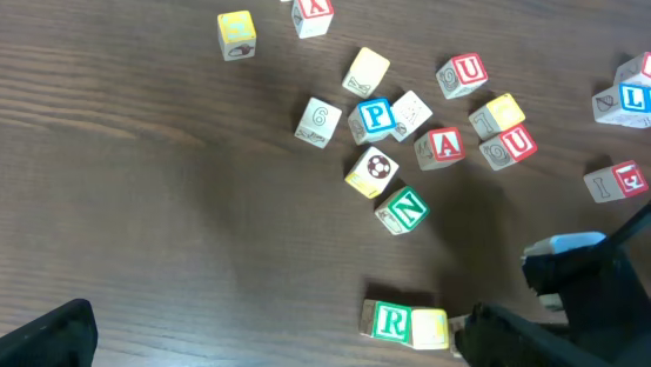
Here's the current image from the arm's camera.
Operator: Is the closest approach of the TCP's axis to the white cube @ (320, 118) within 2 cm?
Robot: No
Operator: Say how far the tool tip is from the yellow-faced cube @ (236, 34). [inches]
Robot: 11.8
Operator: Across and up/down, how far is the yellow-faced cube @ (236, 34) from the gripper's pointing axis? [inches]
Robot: left by 1.4 and up by 1.8
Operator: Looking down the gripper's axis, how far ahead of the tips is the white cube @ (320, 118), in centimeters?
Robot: 25.3
